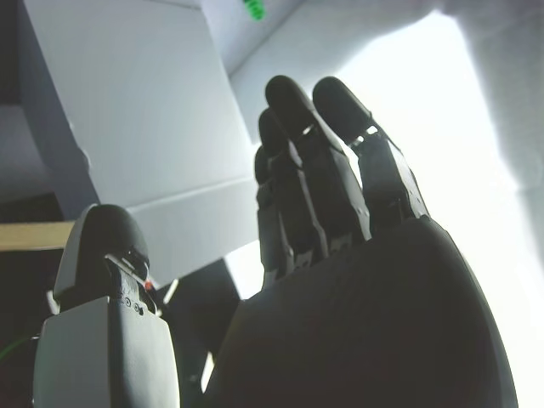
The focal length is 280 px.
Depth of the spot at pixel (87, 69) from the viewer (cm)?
About 19.3 cm.
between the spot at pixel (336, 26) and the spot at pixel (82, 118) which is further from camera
The spot at pixel (336, 26).
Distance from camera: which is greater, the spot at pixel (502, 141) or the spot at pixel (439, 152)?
The spot at pixel (439, 152).
